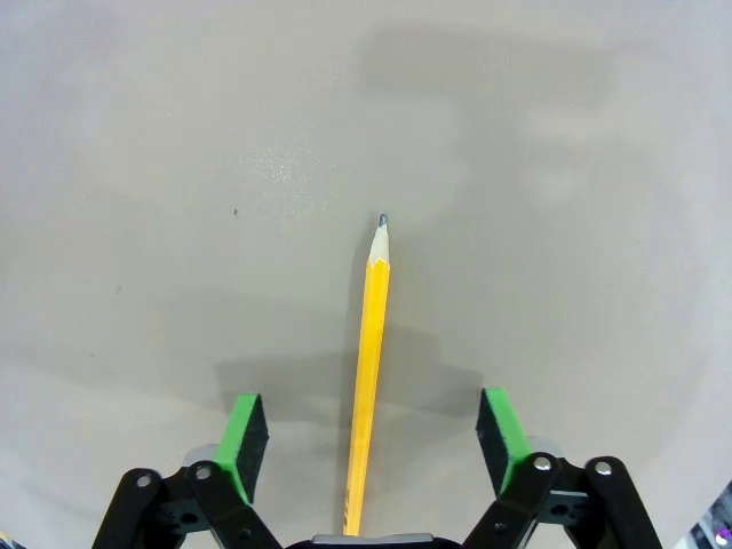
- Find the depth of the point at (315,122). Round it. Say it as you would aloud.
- Five inches
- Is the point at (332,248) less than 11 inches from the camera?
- Yep
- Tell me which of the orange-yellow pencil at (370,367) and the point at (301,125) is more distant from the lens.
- The orange-yellow pencil at (370,367)
